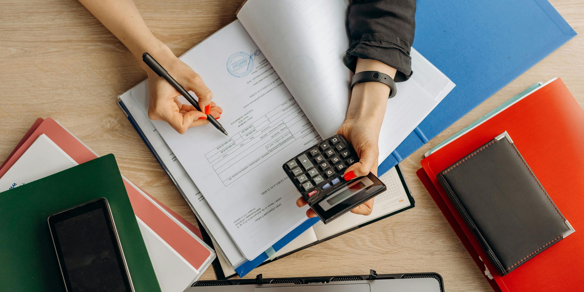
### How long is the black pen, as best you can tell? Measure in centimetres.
14.5 cm

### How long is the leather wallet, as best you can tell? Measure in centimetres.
15.7 cm

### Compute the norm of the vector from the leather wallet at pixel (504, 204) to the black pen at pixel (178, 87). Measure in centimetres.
44.4 cm

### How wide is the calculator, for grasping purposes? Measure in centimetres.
9.1 cm

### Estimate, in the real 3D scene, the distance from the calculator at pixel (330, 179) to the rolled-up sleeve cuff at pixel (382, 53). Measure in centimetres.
18.4 cm

